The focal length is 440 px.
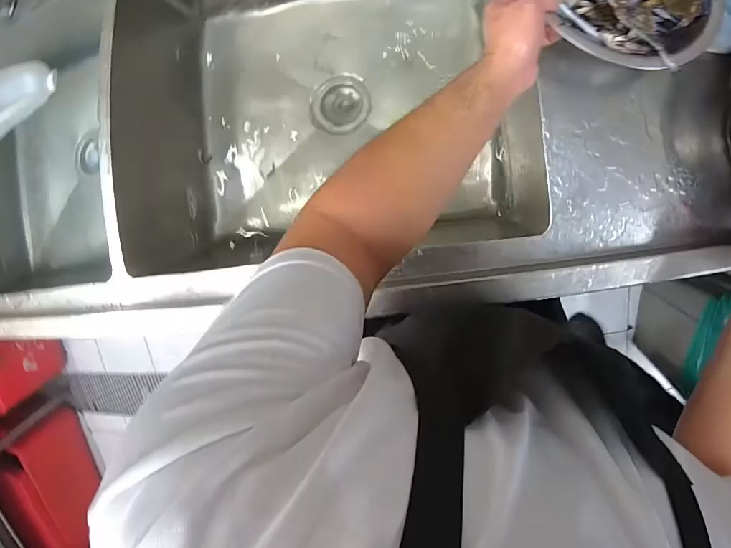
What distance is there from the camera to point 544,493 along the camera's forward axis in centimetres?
17.8

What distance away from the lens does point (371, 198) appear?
331 mm

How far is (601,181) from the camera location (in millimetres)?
490

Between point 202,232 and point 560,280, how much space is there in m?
0.668

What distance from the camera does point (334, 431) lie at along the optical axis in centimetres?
18.2

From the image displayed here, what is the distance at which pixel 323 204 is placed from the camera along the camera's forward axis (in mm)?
335

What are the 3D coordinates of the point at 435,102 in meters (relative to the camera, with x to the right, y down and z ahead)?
(0.057, -0.148, 0.358)

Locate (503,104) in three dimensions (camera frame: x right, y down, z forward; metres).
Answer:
(0.122, -0.156, 0.369)

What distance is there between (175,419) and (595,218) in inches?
20.19

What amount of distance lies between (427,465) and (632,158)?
19.40 inches

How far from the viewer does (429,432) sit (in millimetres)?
197

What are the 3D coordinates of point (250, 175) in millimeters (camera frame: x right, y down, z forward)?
(-238, -194, 861)

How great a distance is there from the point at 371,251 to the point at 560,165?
0.306m

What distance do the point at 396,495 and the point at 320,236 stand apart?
208 millimetres

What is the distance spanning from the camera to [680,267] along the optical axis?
0.484 m

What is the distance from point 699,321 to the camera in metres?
0.919

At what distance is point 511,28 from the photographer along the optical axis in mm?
358
